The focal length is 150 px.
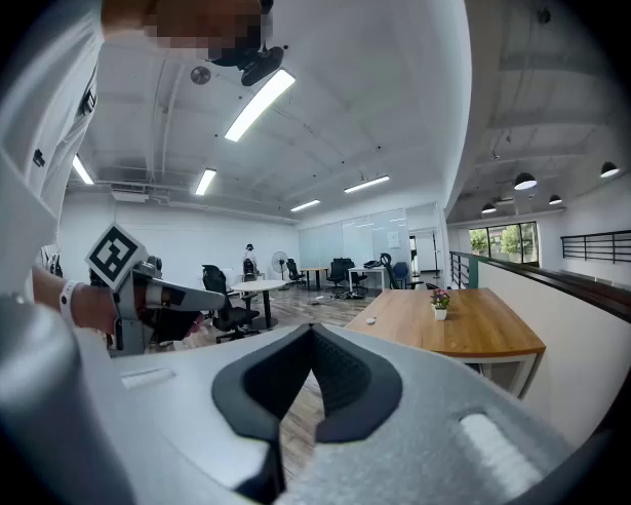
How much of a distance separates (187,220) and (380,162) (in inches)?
225.85

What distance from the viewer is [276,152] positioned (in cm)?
325.1

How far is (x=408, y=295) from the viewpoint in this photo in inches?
49.62

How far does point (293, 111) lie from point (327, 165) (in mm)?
2049

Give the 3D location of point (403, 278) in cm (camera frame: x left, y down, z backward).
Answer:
(-227.8, 68.3, -370.3)

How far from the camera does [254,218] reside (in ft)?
17.547

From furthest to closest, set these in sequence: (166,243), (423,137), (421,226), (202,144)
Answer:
1. (421,226)
2. (166,243)
3. (423,137)
4. (202,144)

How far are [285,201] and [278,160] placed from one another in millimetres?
2441

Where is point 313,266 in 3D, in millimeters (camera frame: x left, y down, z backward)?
(82, 556, -6209)

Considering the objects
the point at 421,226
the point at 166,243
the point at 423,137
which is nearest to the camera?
the point at 423,137

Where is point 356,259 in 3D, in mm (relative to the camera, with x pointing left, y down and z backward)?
(-1351, 221, -5030)

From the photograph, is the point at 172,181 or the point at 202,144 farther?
the point at 172,181

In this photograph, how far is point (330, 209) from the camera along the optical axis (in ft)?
18.496

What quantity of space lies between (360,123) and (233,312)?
158.81 inches

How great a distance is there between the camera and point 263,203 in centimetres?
529.7

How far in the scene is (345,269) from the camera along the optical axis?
4.804 meters

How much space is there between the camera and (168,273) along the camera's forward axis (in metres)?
3.197

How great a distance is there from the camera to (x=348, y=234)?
5.217m

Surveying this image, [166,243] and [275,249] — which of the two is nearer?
[166,243]

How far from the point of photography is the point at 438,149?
222.0cm

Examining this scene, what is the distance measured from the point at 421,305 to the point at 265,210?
5496 millimetres

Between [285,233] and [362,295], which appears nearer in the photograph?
[362,295]

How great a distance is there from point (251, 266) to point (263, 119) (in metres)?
3.498
